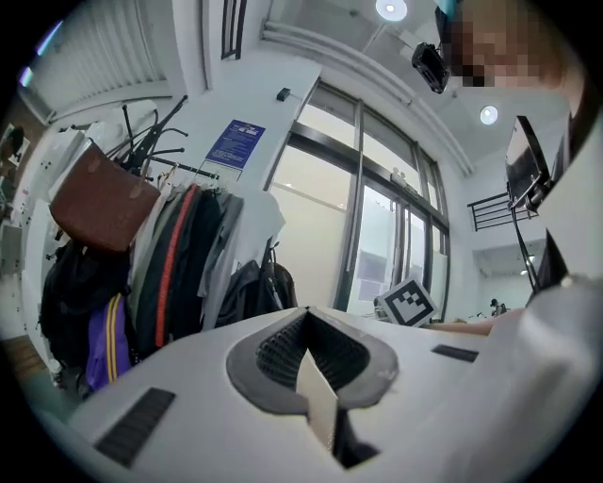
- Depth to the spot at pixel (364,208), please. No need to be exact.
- 1.55m
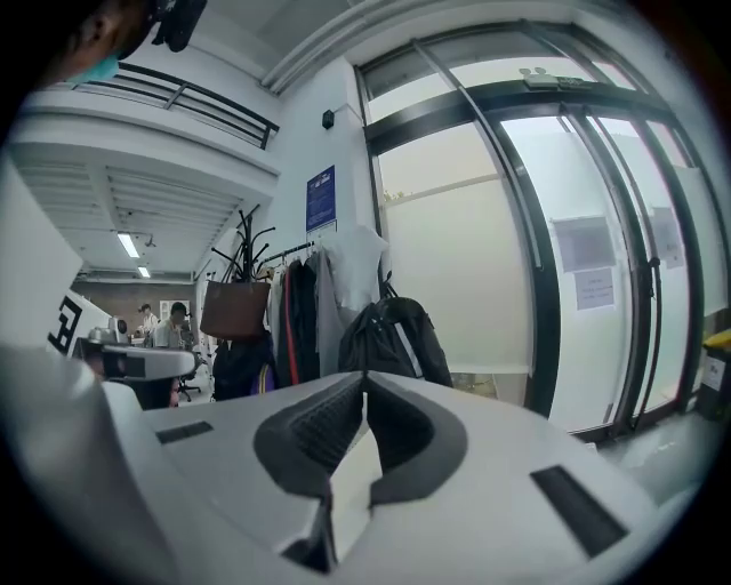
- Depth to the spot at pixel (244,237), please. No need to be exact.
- 0.90m
